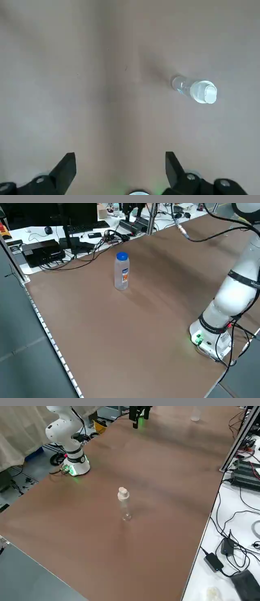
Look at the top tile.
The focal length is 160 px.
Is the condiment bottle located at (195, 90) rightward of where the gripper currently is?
yes
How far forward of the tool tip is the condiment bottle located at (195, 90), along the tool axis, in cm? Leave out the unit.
26.3
